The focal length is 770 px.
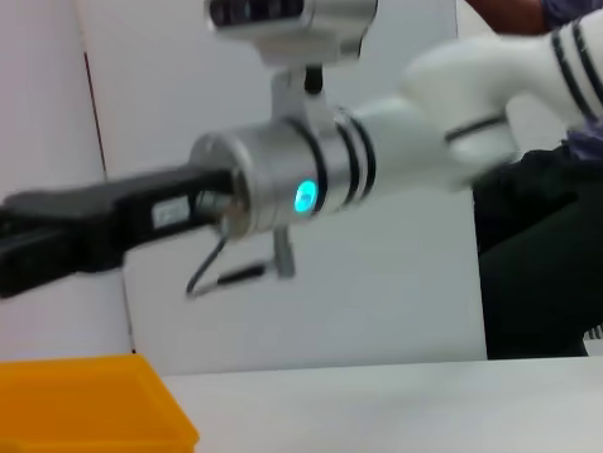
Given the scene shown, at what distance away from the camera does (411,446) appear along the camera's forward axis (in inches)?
24.41

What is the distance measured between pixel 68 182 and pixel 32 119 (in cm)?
7.9

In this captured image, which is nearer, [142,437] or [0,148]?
[142,437]

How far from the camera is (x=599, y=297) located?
98.3cm

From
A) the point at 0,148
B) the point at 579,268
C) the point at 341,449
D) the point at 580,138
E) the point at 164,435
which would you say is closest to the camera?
the point at 164,435

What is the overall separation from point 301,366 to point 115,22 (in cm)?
42.4

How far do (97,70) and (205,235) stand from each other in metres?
0.21

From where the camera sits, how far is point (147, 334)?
89.2 centimetres

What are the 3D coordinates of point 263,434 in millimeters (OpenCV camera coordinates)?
(-34, 185, 685)

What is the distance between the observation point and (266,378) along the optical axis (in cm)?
83.3

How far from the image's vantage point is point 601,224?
997 mm

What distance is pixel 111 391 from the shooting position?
0.55 metres

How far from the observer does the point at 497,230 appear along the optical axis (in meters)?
1.21

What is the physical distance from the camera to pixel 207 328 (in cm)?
87.4

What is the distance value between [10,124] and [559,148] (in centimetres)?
84.3

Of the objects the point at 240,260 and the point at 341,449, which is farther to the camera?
the point at 240,260

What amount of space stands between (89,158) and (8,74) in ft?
0.46

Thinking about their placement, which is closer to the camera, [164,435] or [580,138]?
[164,435]

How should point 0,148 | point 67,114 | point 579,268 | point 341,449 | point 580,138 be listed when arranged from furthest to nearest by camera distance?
1. point 580,138
2. point 579,268
3. point 67,114
4. point 0,148
5. point 341,449

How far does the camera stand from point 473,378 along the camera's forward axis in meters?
0.74

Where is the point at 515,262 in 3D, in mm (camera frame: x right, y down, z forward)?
(279, 47, 999)

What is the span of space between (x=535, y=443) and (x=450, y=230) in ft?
0.86

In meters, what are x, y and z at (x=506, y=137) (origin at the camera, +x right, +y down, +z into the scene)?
(0.143, -0.062, 0.533)
